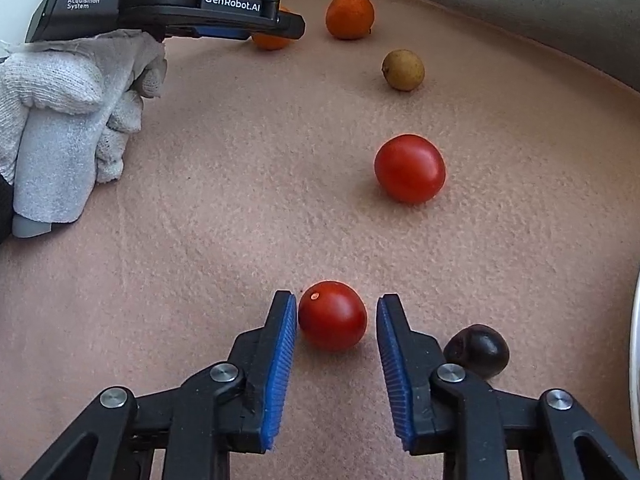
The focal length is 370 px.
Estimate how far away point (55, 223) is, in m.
0.17
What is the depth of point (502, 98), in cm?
21.5
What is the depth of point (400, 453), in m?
0.10
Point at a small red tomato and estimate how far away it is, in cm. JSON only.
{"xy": [330, 317], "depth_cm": 11.9}
